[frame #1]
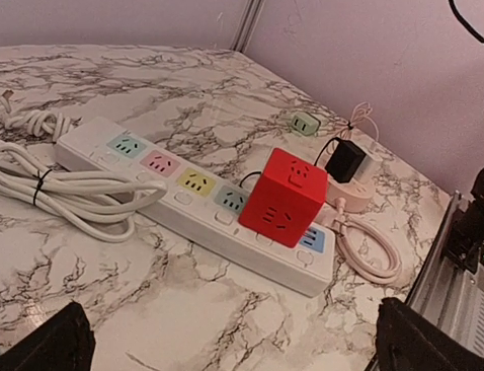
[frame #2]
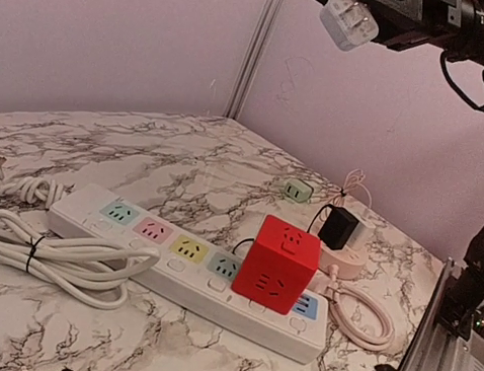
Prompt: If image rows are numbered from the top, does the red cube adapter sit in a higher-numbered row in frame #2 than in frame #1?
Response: yes

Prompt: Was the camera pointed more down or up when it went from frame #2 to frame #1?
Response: down

